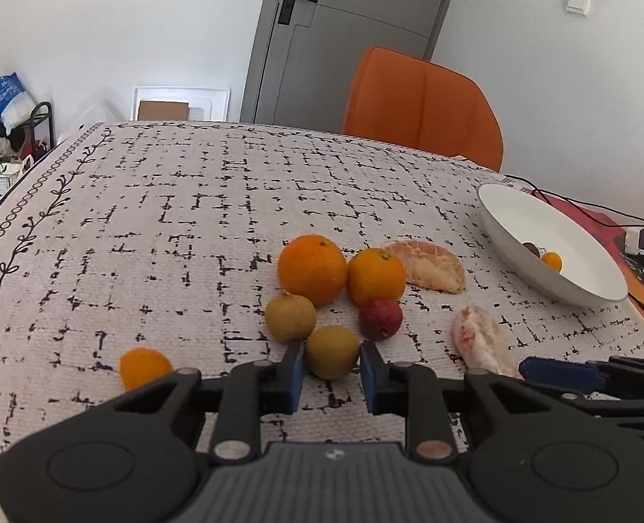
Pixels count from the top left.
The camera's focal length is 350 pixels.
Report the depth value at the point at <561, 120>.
The depth is 864 millimetres.

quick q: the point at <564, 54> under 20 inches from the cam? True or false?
false

